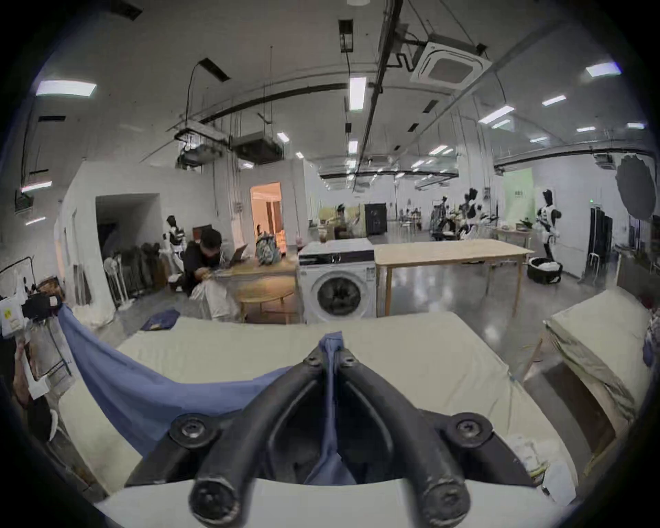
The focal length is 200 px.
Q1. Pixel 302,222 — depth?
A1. 637.2 cm

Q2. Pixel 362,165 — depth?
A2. 776.9 cm

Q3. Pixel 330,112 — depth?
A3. 610.2 cm

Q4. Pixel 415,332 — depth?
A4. 83.4 cm

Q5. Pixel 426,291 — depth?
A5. 276.8 cm

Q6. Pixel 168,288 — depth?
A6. 359.1 cm

